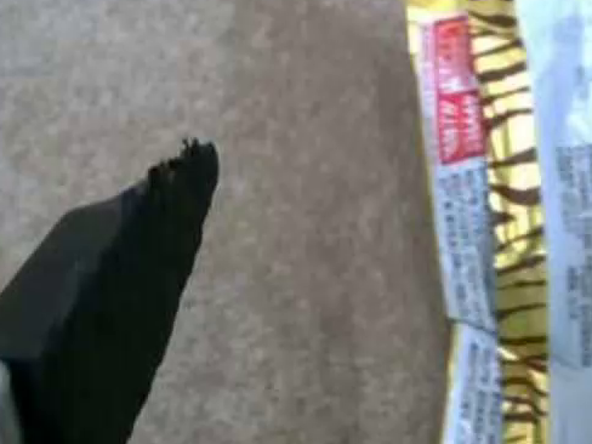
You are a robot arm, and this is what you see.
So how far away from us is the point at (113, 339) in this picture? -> From where the picture was taken, the point at (113, 339) is about 90 mm away.
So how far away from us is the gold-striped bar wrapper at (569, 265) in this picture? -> From where the picture was taken, the gold-striped bar wrapper at (569, 265) is about 136 mm away.
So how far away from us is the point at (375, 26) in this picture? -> From where the picture was taken, the point at (375, 26) is about 223 mm away.
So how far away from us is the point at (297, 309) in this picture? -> From where the picture was taken, the point at (297, 309) is about 188 mm away.
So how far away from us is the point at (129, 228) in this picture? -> From where the picture was taken, the point at (129, 228) is about 95 mm away.
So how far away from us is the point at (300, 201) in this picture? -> From where the picture was taken, the point at (300, 201) is about 203 mm away.
